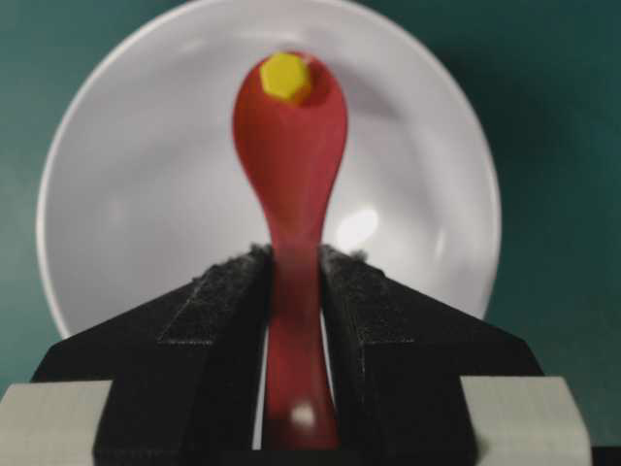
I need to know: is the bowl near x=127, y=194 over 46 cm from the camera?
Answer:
no
